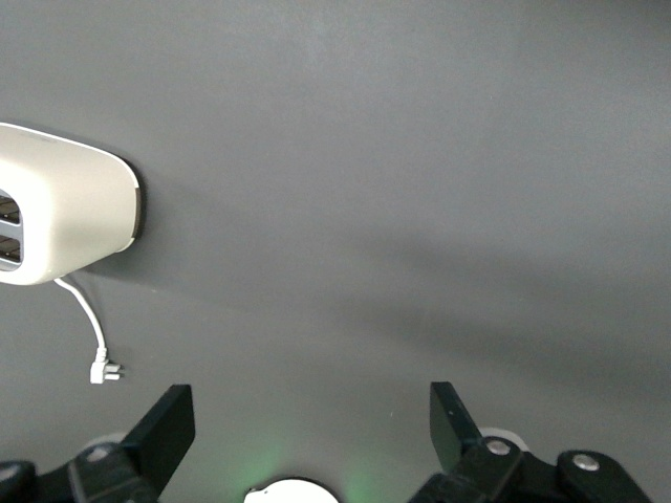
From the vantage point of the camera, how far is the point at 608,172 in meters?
0.462

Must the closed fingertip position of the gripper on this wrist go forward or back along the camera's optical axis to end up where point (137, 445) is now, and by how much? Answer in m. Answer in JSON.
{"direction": "back", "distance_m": 0.050}

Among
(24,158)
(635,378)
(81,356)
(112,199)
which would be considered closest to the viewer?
(24,158)

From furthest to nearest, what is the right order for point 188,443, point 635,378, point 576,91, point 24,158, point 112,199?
1. point 635,378
2. point 112,199
3. point 576,91
4. point 24,158
5. point 188,443

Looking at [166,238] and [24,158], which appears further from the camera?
[166,238]

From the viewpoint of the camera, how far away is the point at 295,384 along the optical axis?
60.4 centimetres

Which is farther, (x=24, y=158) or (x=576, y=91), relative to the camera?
(x=576, y=91)

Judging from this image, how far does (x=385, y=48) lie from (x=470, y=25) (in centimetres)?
9.3

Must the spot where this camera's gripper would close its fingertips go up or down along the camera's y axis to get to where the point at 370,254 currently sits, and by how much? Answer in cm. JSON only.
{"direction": "up", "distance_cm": 6.5}

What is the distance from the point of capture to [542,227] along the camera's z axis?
490 millimetres

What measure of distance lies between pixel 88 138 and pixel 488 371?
618mm

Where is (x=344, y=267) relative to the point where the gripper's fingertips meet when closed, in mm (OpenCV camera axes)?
(18, -47, 373)

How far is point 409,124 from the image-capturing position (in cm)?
47.3

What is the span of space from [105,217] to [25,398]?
1.435 ft

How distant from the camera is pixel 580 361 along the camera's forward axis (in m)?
0.536

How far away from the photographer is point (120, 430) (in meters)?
0.676

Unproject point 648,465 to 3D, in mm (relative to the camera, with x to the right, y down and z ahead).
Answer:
(438, 297, 571)

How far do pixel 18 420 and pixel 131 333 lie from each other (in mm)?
305

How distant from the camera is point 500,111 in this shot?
457 millimetres

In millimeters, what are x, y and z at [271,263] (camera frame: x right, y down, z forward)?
(-91, 10, 549)

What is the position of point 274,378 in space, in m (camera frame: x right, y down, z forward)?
(-0.097, 0.184, 0.606)

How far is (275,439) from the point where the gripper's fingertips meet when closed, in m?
0.537

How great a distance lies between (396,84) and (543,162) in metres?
0.193

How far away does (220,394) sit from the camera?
2.058ft

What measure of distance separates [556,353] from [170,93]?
23.51 inches

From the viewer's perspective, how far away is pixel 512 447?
104mm
